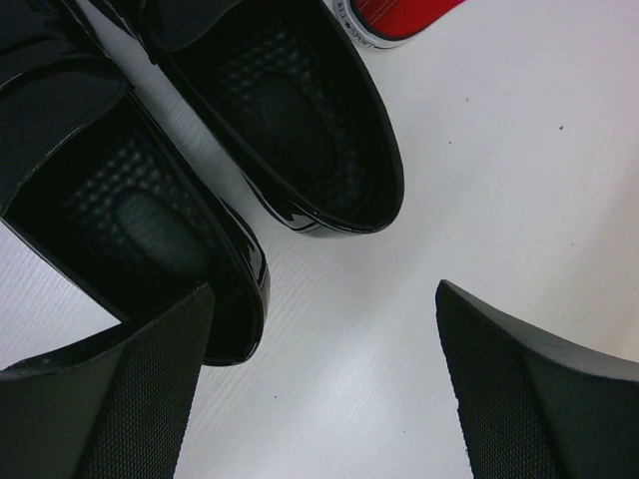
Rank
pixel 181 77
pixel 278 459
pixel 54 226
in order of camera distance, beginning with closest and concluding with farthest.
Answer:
pixel 181 77 < pixel 54 226 < pixel 278 459

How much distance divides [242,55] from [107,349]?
0.184m

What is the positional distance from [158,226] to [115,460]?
153mm

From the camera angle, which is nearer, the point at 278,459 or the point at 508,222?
the point at 278,459

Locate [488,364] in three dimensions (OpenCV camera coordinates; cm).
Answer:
(4.1, 3.1, 9.8)

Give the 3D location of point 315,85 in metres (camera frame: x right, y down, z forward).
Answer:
(-0.006, -0.090, 0.225)

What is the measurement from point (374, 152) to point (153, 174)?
0.120 metres

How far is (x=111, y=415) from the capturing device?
3.14 inches

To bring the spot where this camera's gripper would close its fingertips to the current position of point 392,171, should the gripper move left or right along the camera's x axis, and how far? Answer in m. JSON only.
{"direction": "right", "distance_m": 0.034}

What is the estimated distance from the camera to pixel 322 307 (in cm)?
29.8

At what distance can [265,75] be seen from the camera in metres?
0.222

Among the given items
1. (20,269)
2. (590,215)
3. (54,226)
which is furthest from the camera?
(590,215)

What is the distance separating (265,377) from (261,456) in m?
0.069

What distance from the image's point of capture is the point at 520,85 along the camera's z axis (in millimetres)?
314

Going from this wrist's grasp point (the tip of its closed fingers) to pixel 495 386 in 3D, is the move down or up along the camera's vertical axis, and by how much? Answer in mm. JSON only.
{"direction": "down", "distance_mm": 17}

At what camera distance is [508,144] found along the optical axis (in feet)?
1.054

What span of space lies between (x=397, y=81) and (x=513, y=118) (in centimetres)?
11.0

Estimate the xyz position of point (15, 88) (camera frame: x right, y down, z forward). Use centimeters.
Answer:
(-11.3, -5.6, 14.1)

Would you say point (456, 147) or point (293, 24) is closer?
point (293, 24)

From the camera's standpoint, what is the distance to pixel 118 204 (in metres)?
0.209

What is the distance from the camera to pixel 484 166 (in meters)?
0.318

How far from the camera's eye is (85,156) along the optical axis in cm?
19.9

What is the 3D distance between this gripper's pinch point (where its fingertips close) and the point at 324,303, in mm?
152

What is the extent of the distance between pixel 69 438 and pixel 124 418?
0.059 feet

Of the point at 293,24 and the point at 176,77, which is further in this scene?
the point at 293,24

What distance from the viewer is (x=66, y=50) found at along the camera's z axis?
15.6 centimetres

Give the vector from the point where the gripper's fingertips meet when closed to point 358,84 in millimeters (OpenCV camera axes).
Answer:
(19, -97, 46)
